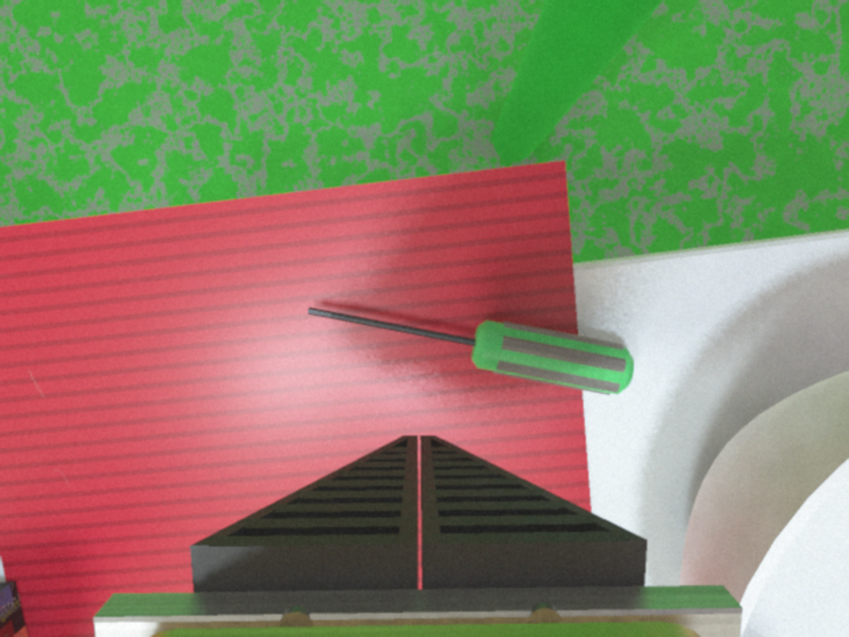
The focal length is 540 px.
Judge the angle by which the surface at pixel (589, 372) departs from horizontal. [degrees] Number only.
7
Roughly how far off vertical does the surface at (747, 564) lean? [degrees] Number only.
7
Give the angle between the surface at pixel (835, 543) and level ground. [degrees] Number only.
0
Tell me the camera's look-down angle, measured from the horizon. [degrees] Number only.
82
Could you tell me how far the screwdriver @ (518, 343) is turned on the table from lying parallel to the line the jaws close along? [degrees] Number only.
11
